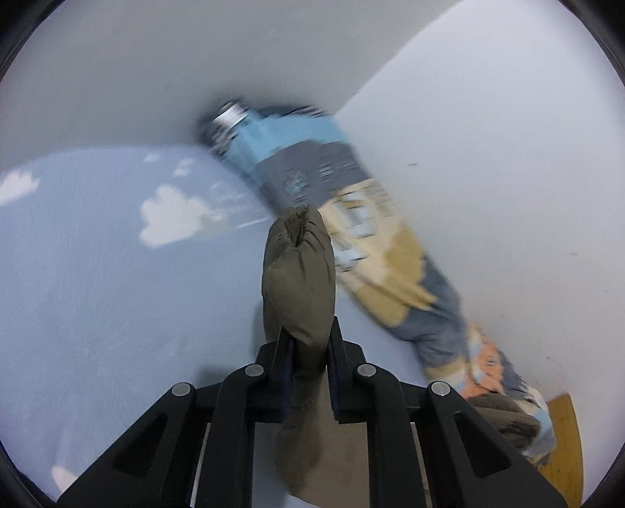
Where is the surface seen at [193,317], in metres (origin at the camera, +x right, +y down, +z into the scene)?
(-0.137, 0.066, 0.251)

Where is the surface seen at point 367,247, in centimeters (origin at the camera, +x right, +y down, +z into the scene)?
(11.8, -2.9, 49.4)

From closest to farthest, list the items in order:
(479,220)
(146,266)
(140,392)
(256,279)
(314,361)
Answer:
1. (314,361)
2. (140,392)
3. (146,266)
4. (256,279)
5. (479,220)

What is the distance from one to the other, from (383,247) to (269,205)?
266mm

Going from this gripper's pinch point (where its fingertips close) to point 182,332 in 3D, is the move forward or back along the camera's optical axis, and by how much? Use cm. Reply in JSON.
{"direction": "forward", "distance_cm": 10.1}

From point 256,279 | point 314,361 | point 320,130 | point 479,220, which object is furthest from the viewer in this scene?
point 479,220

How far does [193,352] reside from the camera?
0.225 m

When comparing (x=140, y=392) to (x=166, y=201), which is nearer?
(x=140, y=392)

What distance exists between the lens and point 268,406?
6.3 centimetres

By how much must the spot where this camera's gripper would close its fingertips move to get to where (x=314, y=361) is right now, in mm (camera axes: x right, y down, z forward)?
(2, 11, -27)

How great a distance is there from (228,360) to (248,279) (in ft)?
0.429

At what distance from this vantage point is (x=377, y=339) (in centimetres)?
47.1

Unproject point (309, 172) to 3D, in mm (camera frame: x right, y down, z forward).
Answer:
(-3, -182, 473)

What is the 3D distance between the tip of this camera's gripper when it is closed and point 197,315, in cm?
18.7

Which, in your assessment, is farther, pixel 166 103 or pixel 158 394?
pixel 166 103

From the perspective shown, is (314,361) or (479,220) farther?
(479,220)

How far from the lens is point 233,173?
480 millimetres

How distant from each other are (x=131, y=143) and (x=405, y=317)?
0.663m

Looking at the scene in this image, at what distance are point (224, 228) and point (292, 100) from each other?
490 millimetres

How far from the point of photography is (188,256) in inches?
11.55

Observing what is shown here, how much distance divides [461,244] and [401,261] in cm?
48.8

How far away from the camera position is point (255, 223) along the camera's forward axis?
43.5 centimetres

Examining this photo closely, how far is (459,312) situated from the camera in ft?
2.043

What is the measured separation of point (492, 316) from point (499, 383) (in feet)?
1.202

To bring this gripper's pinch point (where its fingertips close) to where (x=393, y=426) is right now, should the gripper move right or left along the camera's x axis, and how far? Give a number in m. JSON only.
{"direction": "right", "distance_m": 0.022}

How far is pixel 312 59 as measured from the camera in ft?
1.560

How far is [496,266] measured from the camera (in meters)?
0.764
